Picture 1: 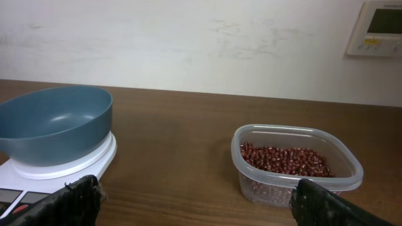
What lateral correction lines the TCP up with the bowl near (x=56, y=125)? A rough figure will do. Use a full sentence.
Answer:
The lateral shift required before the jaws line up with the bowl near (x=56, y=125) is 10 inches to the left.
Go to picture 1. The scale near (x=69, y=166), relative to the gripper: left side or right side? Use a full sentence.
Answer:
To grasp the scale near (x=69, y=166), the jaws have to slide left.
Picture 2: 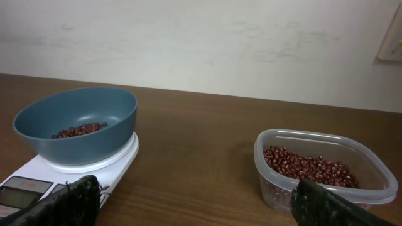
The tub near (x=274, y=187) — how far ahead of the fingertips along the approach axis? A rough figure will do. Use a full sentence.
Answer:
Along the tool axis, the tub near (x=274, y=187) sits beyond the tool tip by 5 inches.
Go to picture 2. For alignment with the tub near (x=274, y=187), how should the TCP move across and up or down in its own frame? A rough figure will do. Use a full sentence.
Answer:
For the TCP to aim directly at the tub near (x=274, y=187), the required in-plane correction is 4 inches to the right and 5 inches down.
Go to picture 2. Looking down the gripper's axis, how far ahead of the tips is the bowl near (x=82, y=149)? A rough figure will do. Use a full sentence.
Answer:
The fingertips would draw level with the bowl near (x=82, y=149) after a forward move of 6 inches.
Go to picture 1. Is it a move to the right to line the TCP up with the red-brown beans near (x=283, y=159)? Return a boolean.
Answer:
True
